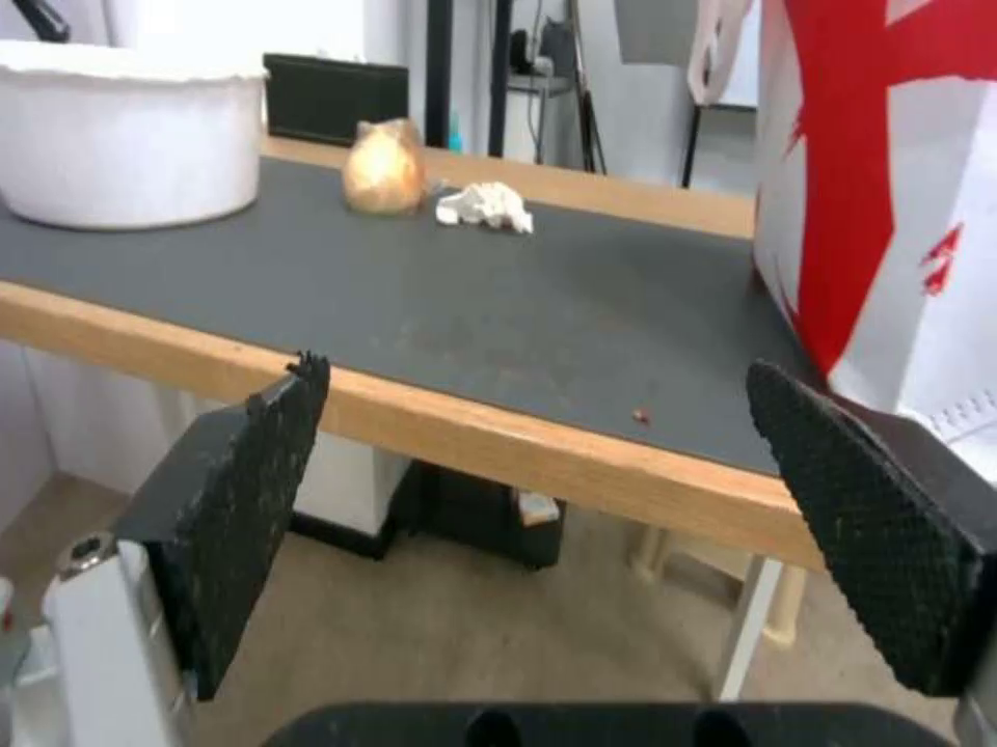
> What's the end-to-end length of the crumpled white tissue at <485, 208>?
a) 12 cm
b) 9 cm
b
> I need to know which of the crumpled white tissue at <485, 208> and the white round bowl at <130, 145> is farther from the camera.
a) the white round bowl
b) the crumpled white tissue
b
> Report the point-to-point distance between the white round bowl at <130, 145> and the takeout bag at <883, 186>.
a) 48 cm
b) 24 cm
a
